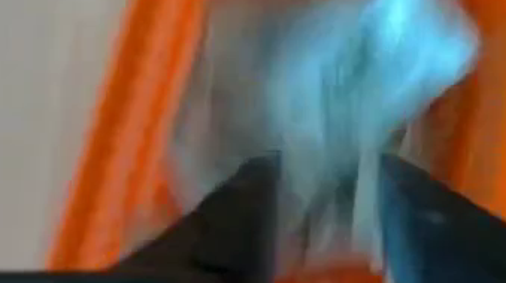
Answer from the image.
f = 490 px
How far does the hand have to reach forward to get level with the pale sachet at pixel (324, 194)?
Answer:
1.7 inches
